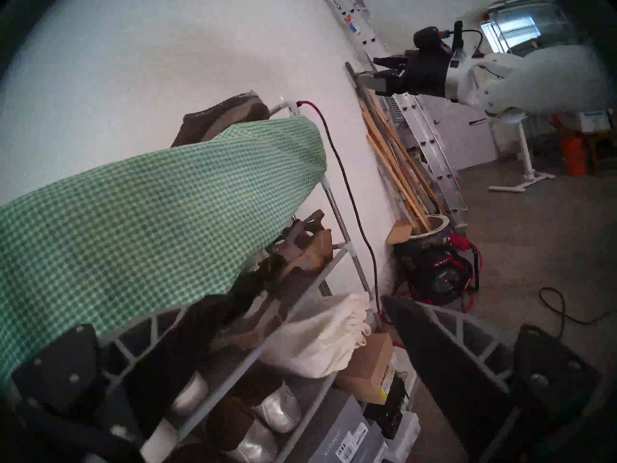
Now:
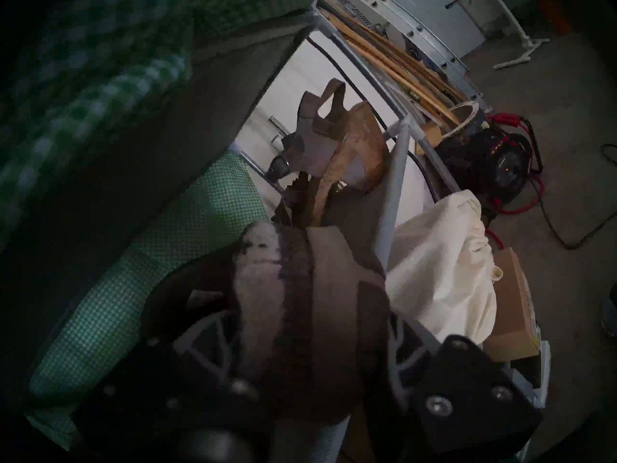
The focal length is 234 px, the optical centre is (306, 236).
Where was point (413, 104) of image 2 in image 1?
[398, 202]
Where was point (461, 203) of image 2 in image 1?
[355, 298]
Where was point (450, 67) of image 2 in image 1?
[444, 181]
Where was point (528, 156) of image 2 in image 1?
[468, 276]
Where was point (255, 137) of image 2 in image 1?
hidden
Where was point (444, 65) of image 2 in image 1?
[440, 177]
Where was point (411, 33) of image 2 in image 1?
[424, 143]
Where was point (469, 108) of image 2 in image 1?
[441, 221]
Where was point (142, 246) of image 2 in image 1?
hidden
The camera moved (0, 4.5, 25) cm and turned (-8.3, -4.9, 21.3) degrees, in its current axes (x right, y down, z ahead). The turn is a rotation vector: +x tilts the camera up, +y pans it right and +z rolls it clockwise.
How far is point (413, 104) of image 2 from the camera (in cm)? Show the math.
In image 1: (398, 202)
Lens distortion: too large to triangulate
Depth by eye ≈ 122.0 cm
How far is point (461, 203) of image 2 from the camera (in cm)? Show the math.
In image 1: (355, 298)
Lens distortion: too large to triangulate
Depth by eye ≈ 25.1 cm
